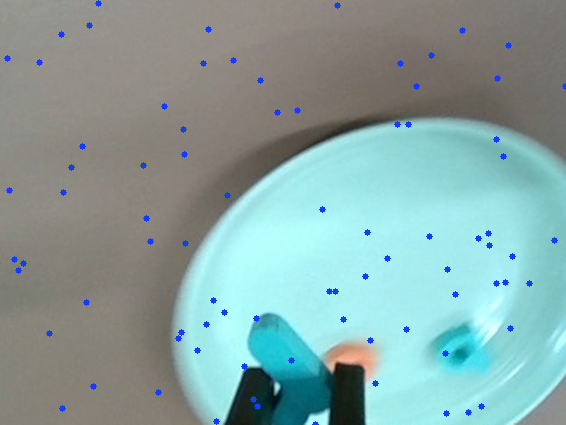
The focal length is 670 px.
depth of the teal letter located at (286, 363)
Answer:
14.9 centimeters
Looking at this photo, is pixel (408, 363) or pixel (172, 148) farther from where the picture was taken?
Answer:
Pixel (408, 363)
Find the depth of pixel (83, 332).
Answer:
31.8 centimeters
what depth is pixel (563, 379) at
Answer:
36.5 centimeters
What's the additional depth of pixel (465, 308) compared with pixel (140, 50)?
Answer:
7.2 centimeters
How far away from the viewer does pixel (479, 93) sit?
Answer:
27.7 centimeters
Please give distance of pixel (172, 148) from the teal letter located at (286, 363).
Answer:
14.9 centimeters
